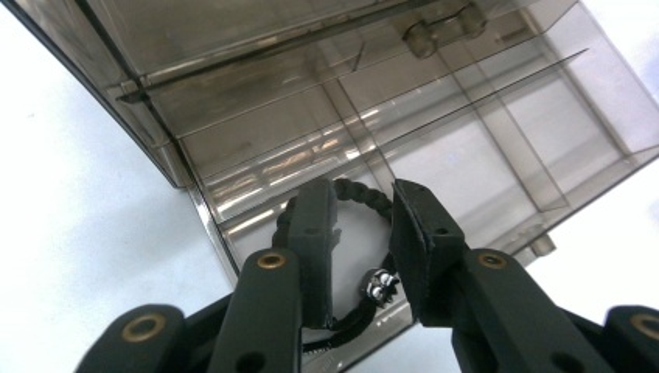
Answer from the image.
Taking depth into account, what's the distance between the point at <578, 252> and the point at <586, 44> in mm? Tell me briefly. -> Looks like 142 millimetres.
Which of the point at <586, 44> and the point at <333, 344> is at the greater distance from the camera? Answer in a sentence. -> The point at <586, 44> is deeper.
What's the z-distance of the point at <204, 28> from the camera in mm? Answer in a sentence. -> Its depth is about 79 millimetres.
